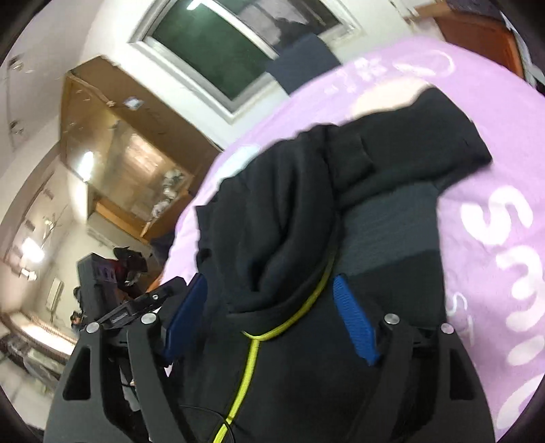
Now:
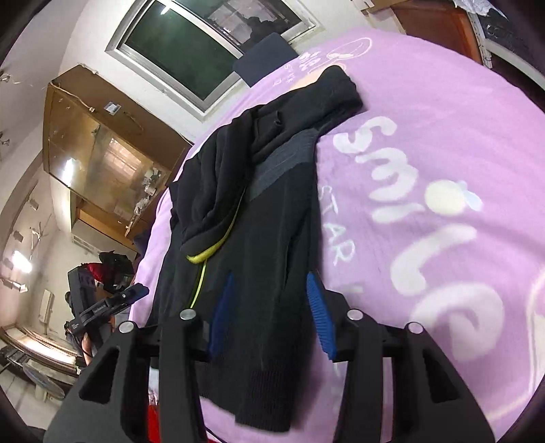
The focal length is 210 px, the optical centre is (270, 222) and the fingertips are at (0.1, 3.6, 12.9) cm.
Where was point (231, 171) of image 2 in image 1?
[312, 220]
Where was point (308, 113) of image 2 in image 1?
[421, 157]
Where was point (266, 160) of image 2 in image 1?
[362, 211]
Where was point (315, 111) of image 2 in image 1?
[435, 158]
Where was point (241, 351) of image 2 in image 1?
out of view
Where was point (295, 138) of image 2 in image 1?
[407, 192]
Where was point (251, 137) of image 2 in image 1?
[328, 167]
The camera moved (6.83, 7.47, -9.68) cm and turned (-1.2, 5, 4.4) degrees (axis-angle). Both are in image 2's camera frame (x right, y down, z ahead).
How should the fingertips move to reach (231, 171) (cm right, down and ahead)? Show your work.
Same point in image 1: (312, 220)
Lens distortion: small
Without the rotation = (312, 220) rotated by (1.2, -5, -4.4) degrees = (293, 213)
Shift in x = 293 - 231 = 62 px
Pixels from centre = 293 - 270 = 23 px
Depth = (focal length × move right - pixels from centre × move ahead) / shift = (210 × 6.83 - 23 × (-9.68)) / 62 = (1434.3 - (-222.64)) / 62 = 1656.94 / 62 = 26.7 cm
Right of the camera ≈ -5.1 cm
Down from the camera ≈ -6.7 cm
From the fingertips = (right, down, depth) - fingertips = (-5.1, -6.7, 26.7) - (0.1, 3.6, 12.9) = (-5.2, -10.3, 13.8) cm
Is that point where the fingertips would close? no
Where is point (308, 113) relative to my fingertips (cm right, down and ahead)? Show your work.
Same point in image 1: (421, 157)
Lens distortion: too large to triangulate
Estimated depth ≈ 26.0 cm
Right of the camera ≈ 5.3 cm
Down from the camera ≈ -15.1 cm
From the fingertips = (right, down, depth) - fingertips = (5.3, -15.1, 26.0) - (0.1, 3.6, 12.9) = (5.2, -18.7, 13.1) cm
Is that point where the fingertips would close? no
